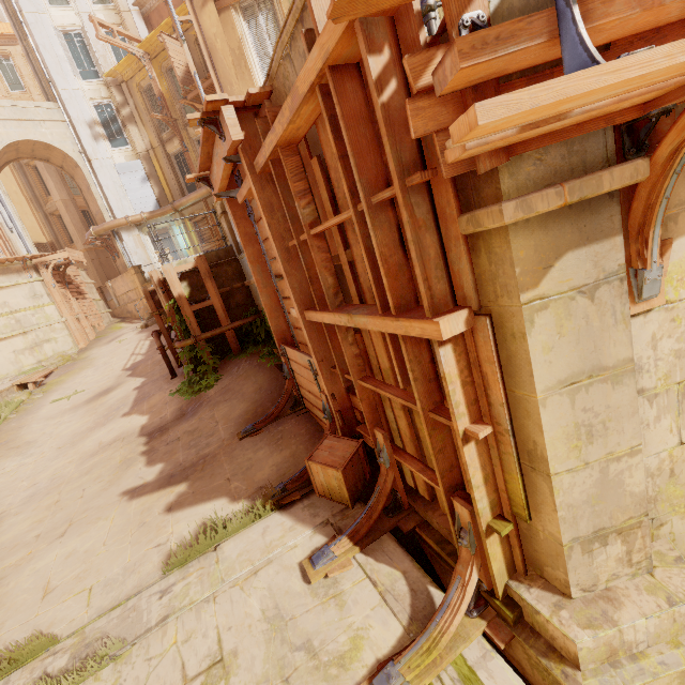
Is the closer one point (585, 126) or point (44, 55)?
point (585, 126)

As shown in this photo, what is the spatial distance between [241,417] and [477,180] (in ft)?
20.7

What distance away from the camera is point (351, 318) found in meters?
3.29

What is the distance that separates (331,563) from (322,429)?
8.09 feet

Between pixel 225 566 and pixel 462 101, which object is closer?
pixel 462 101

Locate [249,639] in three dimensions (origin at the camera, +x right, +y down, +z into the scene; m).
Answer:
(-0.90, 2.90, 3.34)

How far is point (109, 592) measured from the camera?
4.22 meters

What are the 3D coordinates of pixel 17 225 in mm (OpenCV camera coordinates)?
(-17131, -6181, 18062)

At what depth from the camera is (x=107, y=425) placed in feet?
29.1

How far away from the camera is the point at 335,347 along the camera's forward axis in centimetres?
429

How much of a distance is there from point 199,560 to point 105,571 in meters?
1.44

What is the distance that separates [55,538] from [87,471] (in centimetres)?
197

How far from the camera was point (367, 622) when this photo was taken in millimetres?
3236

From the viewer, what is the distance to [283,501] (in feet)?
15.4

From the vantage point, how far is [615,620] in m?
2.45

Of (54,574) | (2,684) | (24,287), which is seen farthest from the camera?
(24,287)

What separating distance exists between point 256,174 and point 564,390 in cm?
388

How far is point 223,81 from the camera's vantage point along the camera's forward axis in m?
12.1

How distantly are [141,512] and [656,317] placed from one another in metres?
6.60

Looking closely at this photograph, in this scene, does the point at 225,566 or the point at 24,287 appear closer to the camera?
the point at 225,566

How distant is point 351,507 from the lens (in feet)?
14.2

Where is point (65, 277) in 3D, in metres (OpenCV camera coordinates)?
(-15.68, -3.67, 19.41)

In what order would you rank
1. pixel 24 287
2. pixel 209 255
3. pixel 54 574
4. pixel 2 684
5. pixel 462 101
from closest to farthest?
1. pixel 462 101
2. pixel 2 684
3. pixel 54 574
4. pixel 209 255
5. pixel 24 287
